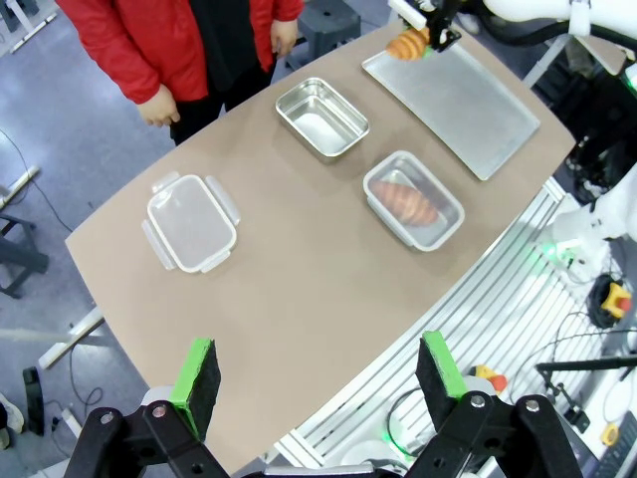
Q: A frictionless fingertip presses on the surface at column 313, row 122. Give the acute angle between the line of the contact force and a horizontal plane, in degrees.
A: 87
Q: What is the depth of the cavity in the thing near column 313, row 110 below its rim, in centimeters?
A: 4.7
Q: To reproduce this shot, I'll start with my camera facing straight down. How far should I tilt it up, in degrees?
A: 16
